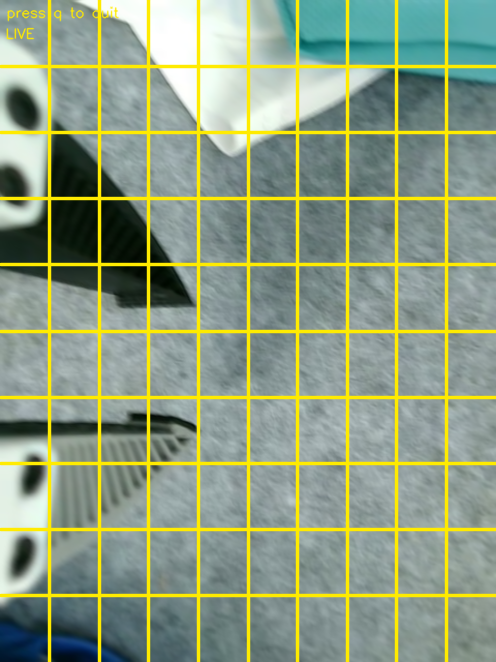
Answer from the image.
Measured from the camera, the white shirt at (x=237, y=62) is 13 cm away.
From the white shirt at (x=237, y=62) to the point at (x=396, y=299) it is 8 cm.
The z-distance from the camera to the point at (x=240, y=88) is 12 cm.
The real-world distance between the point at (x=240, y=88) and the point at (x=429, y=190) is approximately 6 cm.
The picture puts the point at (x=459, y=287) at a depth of 13 cm.
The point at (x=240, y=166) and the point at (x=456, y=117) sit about 6 cm from each other.
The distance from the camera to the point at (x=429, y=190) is 13 cm.
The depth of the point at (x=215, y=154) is 13 cm.
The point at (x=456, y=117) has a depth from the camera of 12 cm.
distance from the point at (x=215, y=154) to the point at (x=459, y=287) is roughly 8 cm
